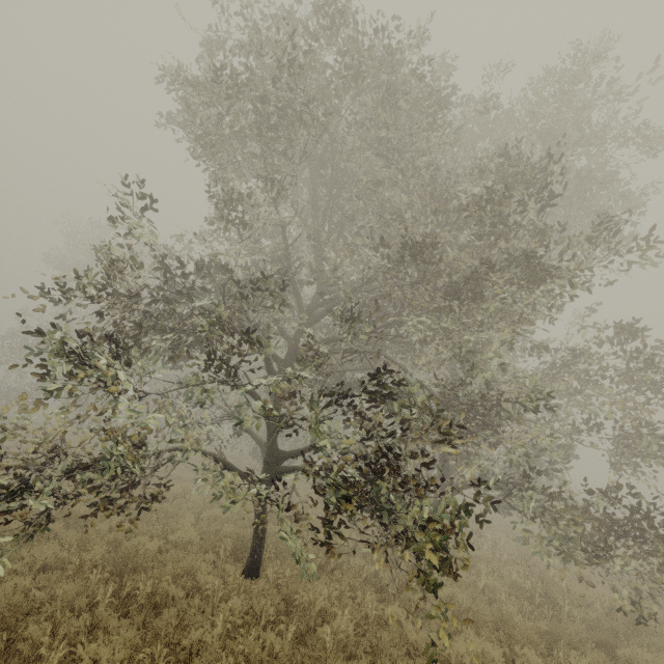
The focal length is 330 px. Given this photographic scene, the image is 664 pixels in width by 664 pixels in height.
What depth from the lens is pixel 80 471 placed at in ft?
20.2

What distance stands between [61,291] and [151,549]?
6.10 m

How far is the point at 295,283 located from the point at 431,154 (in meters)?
4.75

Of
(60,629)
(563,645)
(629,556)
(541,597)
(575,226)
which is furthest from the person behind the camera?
(575,226)

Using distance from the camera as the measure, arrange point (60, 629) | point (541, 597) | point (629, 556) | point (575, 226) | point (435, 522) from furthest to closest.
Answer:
point (575, 226) > point (541, 597) > point (629, 556) > point (60, 629) > point (435, 522)

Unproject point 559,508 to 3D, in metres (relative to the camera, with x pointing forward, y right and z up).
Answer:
(7.72, 5.30, -4.11)

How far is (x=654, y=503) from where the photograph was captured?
287 inches

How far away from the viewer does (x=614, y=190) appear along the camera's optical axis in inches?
400

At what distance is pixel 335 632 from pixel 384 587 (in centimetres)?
311

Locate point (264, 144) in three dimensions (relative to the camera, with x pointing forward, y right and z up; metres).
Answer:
(7.15, -1.46, 4.03)

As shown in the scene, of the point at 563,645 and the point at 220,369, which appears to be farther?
the point at 563,645

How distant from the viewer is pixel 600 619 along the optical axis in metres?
8.24

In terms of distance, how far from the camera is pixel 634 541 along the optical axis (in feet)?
24.1

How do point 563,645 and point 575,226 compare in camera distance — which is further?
point 575,226

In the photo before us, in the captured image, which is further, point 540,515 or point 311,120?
point 540,515

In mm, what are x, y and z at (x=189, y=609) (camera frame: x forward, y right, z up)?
(5570, -2393, -4656)

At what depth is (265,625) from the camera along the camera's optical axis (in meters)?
6.00

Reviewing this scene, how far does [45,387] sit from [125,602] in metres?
4.27

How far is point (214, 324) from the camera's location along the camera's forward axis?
224 inches

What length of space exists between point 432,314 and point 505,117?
7.98 metres

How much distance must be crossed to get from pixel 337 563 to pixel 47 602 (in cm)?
639

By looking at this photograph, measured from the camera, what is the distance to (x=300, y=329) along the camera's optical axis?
928 centimetres

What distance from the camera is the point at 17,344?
74.4ft
